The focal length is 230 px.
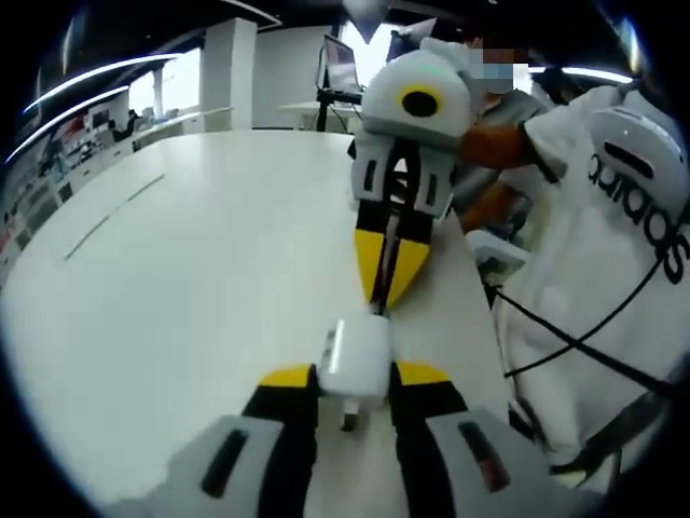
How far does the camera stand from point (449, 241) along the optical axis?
253 millimetres

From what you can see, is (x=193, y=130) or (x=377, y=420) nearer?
(x=377, y=420)

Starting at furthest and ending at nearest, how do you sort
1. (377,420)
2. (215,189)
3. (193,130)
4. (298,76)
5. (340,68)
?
1. (298,76)
2. (193,130)
3. (340,68)
4. (215,189)
5. (377,420)

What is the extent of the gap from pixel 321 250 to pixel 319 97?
841 mm

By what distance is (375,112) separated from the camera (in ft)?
0.434

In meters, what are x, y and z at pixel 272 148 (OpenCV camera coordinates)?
(-0.185, -0.264, 0.479)

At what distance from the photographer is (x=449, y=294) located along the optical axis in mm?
188

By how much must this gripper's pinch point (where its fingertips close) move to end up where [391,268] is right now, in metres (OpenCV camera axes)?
(0.032, -0.044, 0.033)

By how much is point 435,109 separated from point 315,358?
0.178m

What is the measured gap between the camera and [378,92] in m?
0.117

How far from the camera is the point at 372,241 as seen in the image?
0.153m

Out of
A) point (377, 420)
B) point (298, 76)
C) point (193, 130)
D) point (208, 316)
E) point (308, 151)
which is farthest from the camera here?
point (298, 76)

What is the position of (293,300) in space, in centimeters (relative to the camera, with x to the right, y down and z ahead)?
(-4.2, 3.2, 16.7)

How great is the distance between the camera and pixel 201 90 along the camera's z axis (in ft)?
9.494

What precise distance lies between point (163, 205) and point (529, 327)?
1.821 feet

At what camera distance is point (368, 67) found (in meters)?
3.153

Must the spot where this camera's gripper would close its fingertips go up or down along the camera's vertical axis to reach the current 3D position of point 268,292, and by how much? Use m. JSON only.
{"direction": "up", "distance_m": 0.024}

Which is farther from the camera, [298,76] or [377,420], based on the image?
[298,76]

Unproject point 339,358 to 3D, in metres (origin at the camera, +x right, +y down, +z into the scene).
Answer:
(-0.005, 0.048, 0.102)

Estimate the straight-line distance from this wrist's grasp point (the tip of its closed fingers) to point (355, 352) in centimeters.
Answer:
2.0

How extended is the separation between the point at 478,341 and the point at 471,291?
0.182 ft

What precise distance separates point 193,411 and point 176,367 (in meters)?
0.035

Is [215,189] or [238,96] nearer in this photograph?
[215,189]

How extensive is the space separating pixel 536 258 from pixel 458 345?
26.7 cm

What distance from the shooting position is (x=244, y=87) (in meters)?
3.058

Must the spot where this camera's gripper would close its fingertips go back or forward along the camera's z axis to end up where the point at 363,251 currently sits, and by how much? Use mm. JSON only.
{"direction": "forward", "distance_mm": 29}

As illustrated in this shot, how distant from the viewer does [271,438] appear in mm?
48
